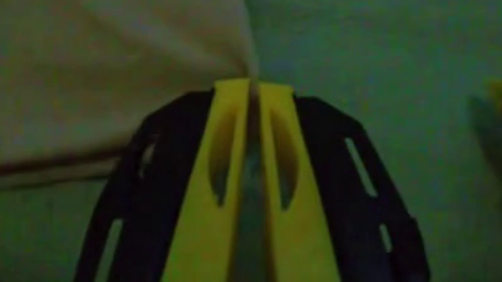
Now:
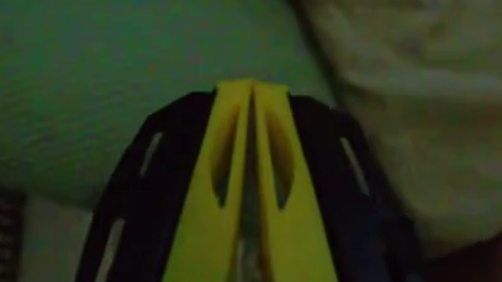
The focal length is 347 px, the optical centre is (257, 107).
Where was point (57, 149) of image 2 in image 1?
out of view
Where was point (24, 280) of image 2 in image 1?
out of view
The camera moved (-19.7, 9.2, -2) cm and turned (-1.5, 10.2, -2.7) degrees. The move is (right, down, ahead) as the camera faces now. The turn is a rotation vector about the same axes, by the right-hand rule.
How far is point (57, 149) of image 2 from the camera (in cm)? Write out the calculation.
In image 1: out of view, so can't triangulate
Depth ≈ 23.5 cm
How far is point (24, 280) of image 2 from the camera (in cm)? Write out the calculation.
In image 1: out of view, so can't triangulate
Depth ≈ 61.0 cm
